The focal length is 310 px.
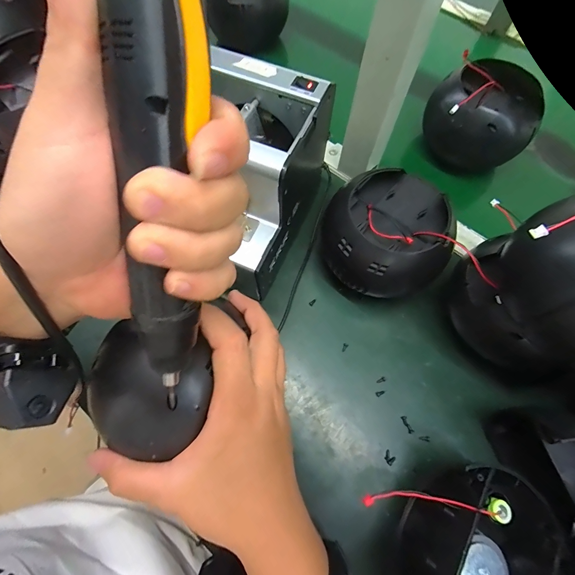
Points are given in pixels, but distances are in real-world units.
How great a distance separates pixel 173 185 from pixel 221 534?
0.19 metres

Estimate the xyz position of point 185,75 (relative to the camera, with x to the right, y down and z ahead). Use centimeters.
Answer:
(-3.5, -7.2, 10.4)

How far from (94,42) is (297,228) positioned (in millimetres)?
280

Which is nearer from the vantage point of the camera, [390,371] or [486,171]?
[390,371]

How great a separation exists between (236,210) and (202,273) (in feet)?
0.10

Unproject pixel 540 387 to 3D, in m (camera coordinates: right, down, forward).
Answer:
(0.230, 0.091, 0.279)

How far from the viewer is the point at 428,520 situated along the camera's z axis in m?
0.25

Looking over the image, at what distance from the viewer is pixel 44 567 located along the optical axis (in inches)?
7.83

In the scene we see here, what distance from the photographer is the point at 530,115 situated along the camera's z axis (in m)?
0.36

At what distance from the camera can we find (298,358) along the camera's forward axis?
322 millimetres

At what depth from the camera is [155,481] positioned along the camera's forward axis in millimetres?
184

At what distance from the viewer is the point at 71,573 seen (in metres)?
0.20

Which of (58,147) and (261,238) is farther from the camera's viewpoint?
(261,238)

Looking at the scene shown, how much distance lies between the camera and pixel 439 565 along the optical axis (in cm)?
22.9

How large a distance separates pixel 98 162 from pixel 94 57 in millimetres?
34

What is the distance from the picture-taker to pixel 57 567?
204 millimetres

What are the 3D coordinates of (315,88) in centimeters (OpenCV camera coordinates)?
(2.4, -17.0, 26.1)

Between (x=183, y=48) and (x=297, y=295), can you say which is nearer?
(x=183, y=48)

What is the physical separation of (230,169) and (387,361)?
26.8 cm

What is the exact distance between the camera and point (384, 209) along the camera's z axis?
0.31m

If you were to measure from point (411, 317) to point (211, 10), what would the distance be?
1.644 ft

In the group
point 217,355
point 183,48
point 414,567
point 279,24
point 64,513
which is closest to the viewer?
point 183,48

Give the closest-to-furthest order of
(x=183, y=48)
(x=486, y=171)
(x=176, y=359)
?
(x=183, y=48), (x=176, y=359), (x=486, y=171)
